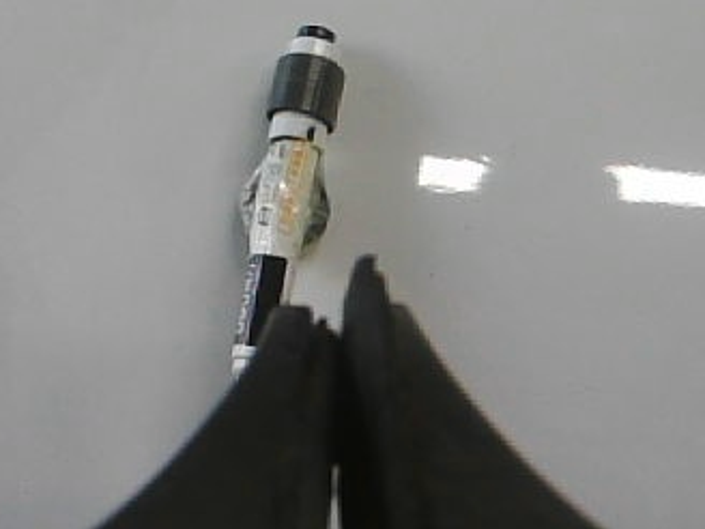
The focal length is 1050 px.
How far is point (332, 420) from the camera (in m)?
0.111
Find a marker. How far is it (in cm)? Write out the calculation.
Location: (284, 203)
Endpoints: (244, 197), (327, 206)
Size in the image = sqrt((327 - 244)^2 + (206 - 197)^2) = 83 px
Actual size: about 2.9 cm
Distance from the camera = focal length * actual size / size in the image = 1050 * 2.9 / 83 = 36.7 cm
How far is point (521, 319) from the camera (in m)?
0.354
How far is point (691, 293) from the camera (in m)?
0.354
